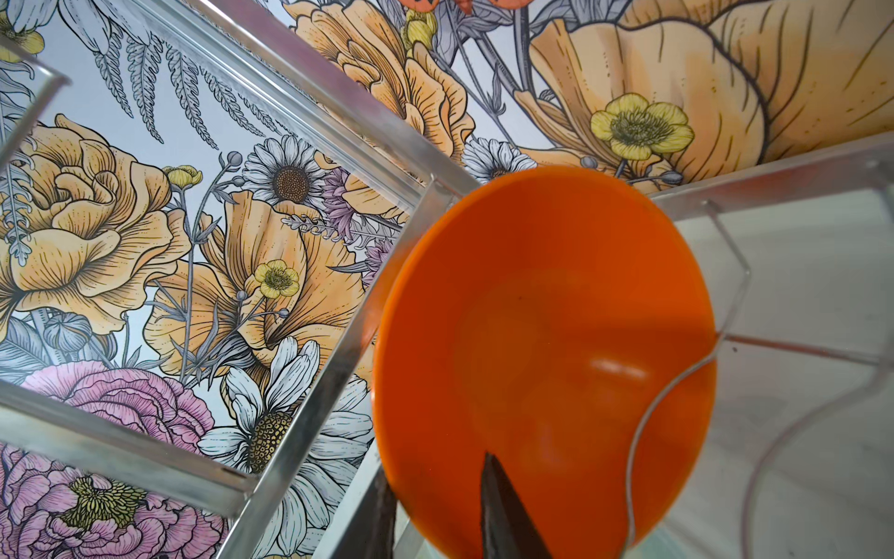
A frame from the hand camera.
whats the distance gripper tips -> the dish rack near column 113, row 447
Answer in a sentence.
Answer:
Measured at the fingertips, my distance to the dish rack is 0.123 m.
